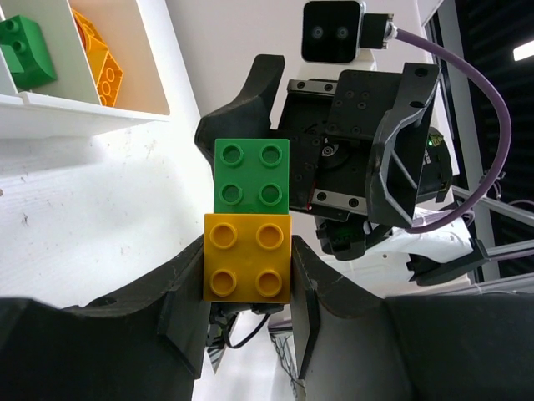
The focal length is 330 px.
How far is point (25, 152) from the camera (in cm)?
27.3
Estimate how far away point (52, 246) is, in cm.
27.7
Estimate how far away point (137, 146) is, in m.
0.455
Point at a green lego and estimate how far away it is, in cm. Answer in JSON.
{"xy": [21, 33], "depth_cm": 25.5}
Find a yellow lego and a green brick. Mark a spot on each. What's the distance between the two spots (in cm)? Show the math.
Yellow lego: at (247, 246), depth ≈ 12.0 cm
Green brick: at (251, 166), depth ≈ 13.5 cm
Gap in the image plane ≈ 3.1 cm
Depth gap = 13.5 − 12.0 = 1.5 cm
Straight-line distance = √(gap in the image plane² + depth gap²) = √(3.1² + 1.5²) = 3.4 cm
